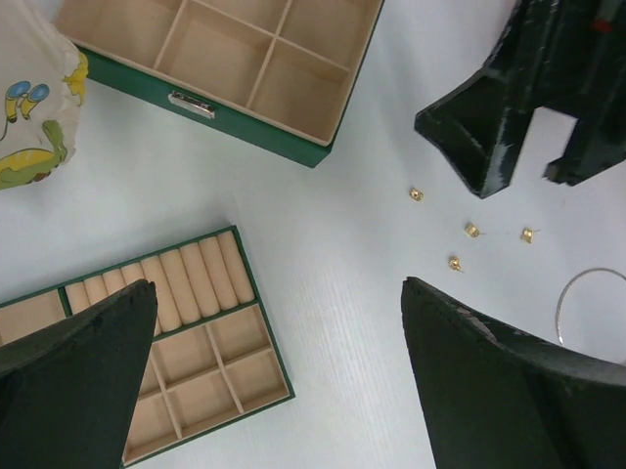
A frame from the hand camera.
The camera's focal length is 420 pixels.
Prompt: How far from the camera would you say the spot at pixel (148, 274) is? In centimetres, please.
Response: 33.6 centimetres from the camera.

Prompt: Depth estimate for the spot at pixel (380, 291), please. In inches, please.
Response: About 15.9 inches from the camera.

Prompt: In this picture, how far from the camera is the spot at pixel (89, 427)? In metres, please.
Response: Looks like 0.093 metres.

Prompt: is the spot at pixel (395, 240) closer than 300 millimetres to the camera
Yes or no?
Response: No.

